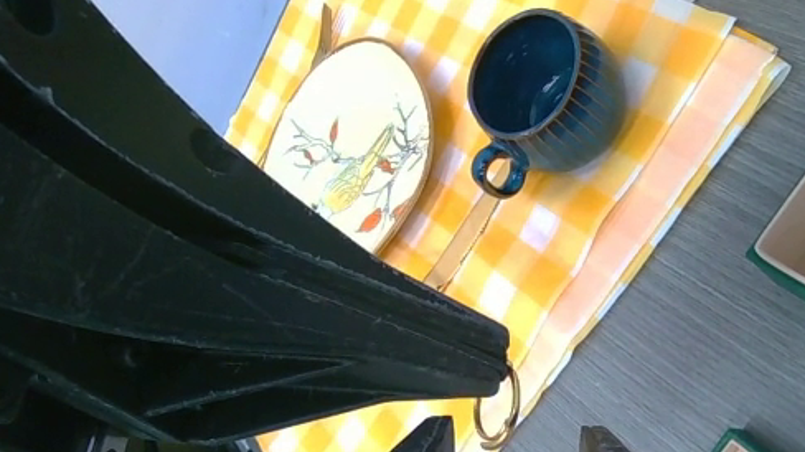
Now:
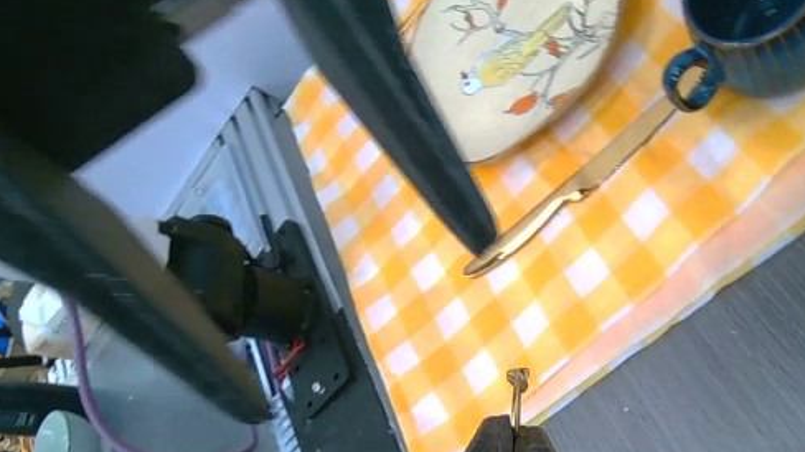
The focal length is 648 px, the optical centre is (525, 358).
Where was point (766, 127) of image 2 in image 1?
[577, 195]
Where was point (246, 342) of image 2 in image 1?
out of view
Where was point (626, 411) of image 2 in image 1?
out of view
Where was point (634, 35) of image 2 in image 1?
[451, 139]
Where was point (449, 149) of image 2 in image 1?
moved
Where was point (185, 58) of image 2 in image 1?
moved
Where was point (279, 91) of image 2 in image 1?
hidden
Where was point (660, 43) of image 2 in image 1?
[474, 142]
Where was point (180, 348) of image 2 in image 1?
moved
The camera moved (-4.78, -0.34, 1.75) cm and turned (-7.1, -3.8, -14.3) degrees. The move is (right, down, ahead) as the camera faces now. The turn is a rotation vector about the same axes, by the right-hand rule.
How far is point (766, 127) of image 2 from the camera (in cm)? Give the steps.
Match in image 1: (577, 195)
Lens distortion: small
Without the rotation = (577, 195) rotated by (7.1, 3.8, 14.3) degrees = (674, 130)
Disparity in x = 674 − 766 = -92 px
Pixels from centre = 674 − 525 = 149 px
Depth = (focal length × move right − pixels from centre × move ahead) ÷ disparity = (648 × (-4.78) − 149 × 1.75) ÷ (-92) = (-3097.44 − 260.75) ÷ (-92) = -3358.19 ÷ (-92) = 36.5 cm
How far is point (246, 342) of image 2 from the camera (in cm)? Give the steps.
Match in image 1: out of view, so can't triangulate
Estimated depth ≈ 63.6 cm
